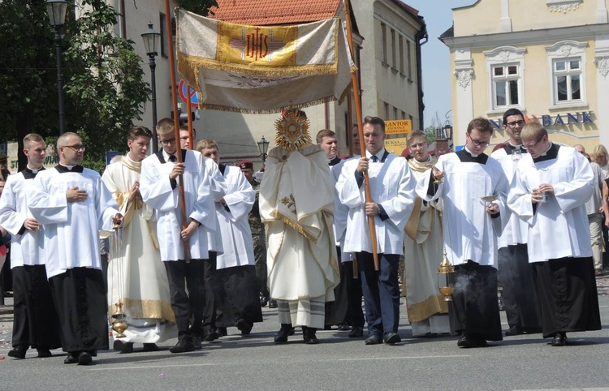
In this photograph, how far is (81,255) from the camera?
38.5ft

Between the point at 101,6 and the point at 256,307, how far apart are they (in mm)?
14008

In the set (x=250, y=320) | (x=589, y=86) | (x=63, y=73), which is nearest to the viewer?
(x=250, y=320)

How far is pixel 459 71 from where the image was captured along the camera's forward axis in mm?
55688

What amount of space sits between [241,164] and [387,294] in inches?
164

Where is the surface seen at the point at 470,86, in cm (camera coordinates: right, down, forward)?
(727, -478, 5550)

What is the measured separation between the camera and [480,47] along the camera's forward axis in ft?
183

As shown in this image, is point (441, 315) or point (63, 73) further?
point (63, 73)

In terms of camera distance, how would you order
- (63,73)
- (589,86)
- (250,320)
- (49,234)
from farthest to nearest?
(589,86), (63,73), (250,320), (49,234)

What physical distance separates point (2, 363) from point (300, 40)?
436 centimetres

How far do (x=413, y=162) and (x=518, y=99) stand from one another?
138 ft

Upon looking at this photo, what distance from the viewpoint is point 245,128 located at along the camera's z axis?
50.8 metres

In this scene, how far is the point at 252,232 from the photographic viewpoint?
1762 centimetres

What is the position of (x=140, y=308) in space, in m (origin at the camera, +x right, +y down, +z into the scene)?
(-1.61, 1.11, 12.41)

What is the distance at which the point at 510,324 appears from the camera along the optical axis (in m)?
13.0

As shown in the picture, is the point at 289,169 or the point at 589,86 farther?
the point at 589,86

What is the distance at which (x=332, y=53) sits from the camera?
13.1 metres

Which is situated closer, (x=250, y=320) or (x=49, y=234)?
(x=49, y=234)

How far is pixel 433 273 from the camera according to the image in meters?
13.3

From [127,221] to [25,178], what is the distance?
1.09 m

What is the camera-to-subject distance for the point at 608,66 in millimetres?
53656

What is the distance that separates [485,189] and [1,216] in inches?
186

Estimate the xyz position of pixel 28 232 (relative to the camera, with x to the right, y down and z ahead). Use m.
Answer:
(-2.69, 0.36, 12.34)
